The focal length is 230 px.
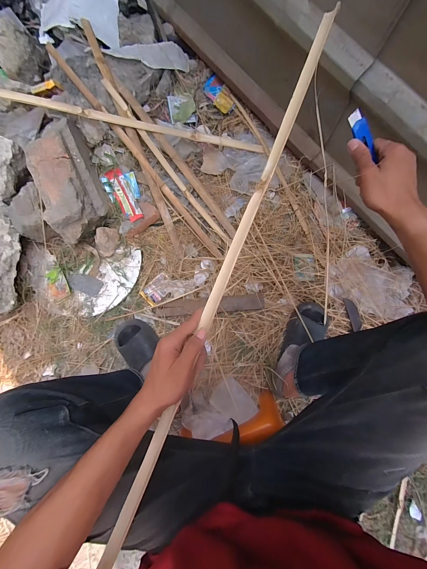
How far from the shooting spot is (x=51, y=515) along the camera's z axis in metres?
0.271

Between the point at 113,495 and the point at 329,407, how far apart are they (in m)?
0.369

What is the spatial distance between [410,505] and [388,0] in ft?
4.084

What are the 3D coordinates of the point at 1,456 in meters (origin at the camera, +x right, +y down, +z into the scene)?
(-0.256, 0.208, 0.289)

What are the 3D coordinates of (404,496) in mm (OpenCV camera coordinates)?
(580, 640, 683)

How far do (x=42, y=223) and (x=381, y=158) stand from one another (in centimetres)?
81.5

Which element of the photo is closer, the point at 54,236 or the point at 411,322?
the point at 411,322

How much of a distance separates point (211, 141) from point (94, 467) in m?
0.907

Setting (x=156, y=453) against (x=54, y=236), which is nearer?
(x=156, y=453)

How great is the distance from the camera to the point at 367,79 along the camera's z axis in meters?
0.516

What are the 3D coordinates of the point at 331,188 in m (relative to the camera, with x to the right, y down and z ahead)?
(0.390, -0.318, 0.764)

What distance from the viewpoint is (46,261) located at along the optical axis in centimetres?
81.4

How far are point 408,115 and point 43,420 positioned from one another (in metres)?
0.882

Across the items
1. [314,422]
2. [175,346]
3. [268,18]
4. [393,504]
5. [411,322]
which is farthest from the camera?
[393,504]

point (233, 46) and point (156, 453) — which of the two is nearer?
point (156, 453)

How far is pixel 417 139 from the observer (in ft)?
1.693

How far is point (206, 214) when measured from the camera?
819 mm

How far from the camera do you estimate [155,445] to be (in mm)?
341

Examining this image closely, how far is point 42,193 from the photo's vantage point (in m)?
0.696

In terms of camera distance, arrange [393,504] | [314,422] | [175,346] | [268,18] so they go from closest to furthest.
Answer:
[175,346]
[314,422]
[268,18]
[393,504]

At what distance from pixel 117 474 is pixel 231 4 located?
1112mm

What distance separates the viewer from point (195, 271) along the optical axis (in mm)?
814

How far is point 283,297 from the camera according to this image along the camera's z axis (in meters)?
0.780
